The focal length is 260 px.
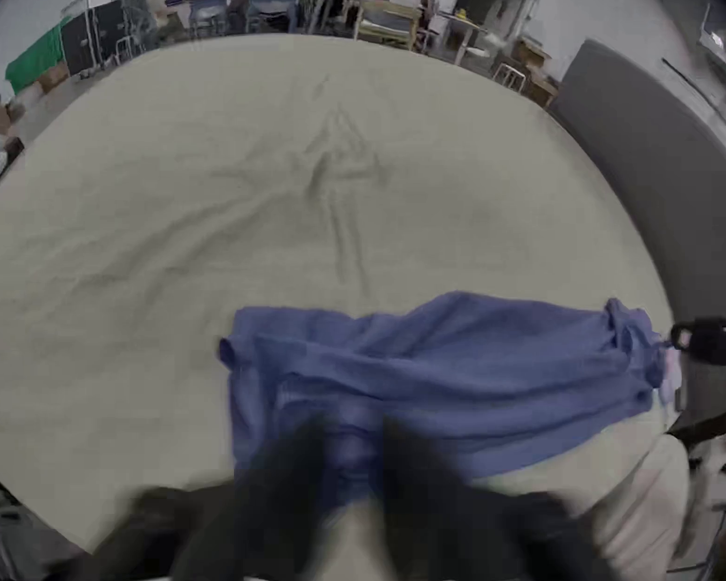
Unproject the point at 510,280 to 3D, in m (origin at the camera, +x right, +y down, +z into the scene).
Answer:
(0.176, -0.011, 0.286)

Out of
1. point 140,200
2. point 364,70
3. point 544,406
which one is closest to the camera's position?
point 544,406

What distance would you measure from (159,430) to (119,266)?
0.164 meters

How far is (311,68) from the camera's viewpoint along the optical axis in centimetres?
48.7

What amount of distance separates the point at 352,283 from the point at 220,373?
0.444 ft

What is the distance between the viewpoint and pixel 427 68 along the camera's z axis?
2.270 ft

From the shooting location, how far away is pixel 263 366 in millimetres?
154

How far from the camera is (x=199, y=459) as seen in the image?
141 mm

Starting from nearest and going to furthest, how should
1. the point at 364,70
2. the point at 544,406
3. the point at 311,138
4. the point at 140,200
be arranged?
the point at 544,406 → the point at 140,200 → the point at 311,138 → the point at 364,70

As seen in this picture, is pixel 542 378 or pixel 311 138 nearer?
pixel 542 378

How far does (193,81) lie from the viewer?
39.7 centimetres

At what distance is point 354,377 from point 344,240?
0.143 meters

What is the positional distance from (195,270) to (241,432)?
14.5cm

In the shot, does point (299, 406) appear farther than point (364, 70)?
No

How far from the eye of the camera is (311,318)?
17.7 centimetres

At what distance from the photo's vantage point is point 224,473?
0.465ft

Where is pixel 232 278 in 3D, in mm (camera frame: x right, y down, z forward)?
(-114, -11, 213)

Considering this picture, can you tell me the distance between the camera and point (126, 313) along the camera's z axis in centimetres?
17.3

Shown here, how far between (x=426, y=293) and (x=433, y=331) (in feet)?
0.210

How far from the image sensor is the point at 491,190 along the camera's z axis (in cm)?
36.7

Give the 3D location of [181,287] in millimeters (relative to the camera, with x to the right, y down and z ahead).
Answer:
(-159, -3, 198)

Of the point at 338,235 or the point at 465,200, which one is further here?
the point at 465,200

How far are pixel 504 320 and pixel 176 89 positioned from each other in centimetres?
73.8
